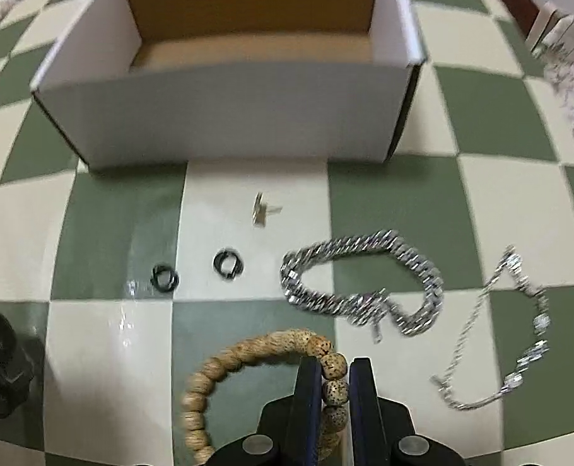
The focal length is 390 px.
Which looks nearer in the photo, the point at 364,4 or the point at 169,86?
the point at 169,86

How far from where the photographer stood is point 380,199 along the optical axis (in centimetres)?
19.4

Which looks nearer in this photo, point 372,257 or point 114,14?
point 372,257

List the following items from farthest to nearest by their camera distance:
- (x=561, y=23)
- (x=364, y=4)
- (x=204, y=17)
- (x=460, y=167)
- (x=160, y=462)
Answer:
(x=561, y=23), (x=204, y=17), (x=364, y=4), (x=460, y=167), (x=160, y=462)

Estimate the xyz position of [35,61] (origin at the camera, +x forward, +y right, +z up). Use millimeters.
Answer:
(273, -231, 159)

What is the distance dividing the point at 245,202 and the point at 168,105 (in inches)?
2.47

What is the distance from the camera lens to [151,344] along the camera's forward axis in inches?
6.67

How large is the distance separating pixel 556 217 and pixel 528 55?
15.5 cm

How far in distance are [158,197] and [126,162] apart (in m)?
0.033

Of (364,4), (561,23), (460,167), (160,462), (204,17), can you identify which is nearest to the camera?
(160,462)

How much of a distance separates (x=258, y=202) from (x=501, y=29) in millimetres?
256

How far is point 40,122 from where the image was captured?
0.237 metres

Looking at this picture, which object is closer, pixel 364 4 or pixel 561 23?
pixel 364 4

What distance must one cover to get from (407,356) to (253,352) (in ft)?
0.223

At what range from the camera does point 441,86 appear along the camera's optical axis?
227 mm

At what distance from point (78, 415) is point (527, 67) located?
369 millimetres

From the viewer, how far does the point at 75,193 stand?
0.207 metres

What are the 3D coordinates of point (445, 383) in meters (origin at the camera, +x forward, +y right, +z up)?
(0.154, 0.070, -0.067)

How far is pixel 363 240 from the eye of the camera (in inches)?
7.18

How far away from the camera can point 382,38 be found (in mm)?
198

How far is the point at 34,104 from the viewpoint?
247 millimetres

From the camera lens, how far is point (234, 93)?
0.549 ft

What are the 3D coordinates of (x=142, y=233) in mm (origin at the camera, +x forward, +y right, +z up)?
(193, -75, 1)
